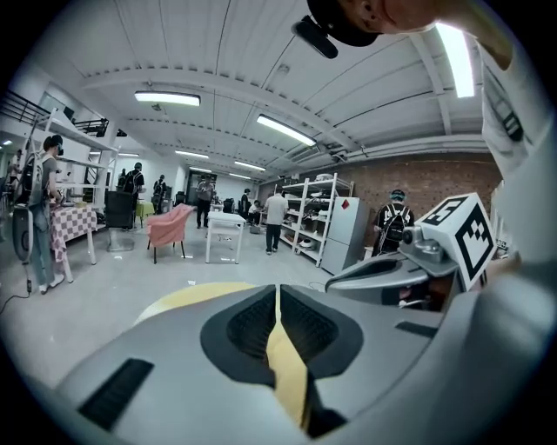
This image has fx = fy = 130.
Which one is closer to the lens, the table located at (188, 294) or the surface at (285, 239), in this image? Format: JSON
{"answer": "table located at (188, 294)"}

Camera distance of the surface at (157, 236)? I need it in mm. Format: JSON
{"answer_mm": 1488}

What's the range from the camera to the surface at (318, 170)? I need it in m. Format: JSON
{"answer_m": 3.848}

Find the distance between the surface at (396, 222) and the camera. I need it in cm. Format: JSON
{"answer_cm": 125.6}

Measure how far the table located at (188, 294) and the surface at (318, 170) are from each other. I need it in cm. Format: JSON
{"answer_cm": 421.6}

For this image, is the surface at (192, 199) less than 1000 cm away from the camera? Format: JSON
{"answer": true}

